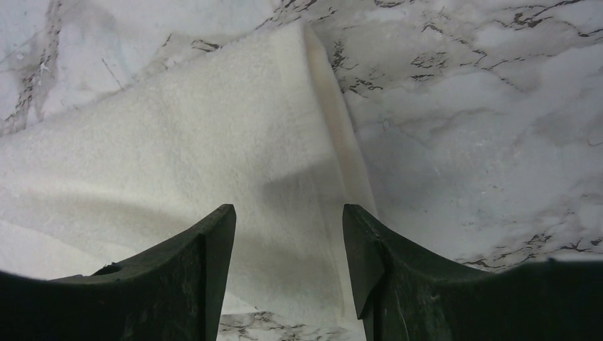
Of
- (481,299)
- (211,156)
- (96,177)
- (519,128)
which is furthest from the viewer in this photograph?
(96,177)

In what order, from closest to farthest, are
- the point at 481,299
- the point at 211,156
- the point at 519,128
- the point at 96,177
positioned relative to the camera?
1. the point at 481,299
2. the point at 519,128
3. the point at 211,156
4. the point at 96,177

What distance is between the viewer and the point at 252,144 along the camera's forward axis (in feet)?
0.50

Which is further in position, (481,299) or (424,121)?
(424,121)

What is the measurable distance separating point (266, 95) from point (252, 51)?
0.02 metres

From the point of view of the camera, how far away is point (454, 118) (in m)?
0.14

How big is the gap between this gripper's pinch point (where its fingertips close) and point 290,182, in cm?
1.4

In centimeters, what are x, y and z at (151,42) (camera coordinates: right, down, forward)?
(-8.2, -7.1, 16.6)

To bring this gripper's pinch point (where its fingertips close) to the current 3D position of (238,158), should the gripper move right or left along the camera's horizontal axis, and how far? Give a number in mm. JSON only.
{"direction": "left", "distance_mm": 26}

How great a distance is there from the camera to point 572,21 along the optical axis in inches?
4.52

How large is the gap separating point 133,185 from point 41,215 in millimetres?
88

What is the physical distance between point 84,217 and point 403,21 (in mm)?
218

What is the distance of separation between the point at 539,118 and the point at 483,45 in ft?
0.13

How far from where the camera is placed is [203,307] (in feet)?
0.32

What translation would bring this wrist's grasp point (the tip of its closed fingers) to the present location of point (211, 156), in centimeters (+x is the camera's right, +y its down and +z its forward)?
(-4.2, -2.7, 1.3)

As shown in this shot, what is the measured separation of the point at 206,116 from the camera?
156 millimetres

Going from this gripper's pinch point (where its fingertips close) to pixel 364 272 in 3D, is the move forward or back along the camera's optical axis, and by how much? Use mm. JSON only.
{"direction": "back", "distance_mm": 45}

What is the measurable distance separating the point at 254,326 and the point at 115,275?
162 mm

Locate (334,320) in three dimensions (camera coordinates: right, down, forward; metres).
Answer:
(0.017, 0.083, 0.172)

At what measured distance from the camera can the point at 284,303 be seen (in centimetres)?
17.6

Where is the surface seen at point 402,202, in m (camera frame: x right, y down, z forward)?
(0.049, 0.015, 0.153)

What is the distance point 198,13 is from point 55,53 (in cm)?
10.4

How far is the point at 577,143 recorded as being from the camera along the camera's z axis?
12.5 cm

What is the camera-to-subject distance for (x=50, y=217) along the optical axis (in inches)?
8.17

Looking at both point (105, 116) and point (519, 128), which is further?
point (105, 116)

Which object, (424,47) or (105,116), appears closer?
(424,47)

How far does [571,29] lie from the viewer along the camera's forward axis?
0.12 metres
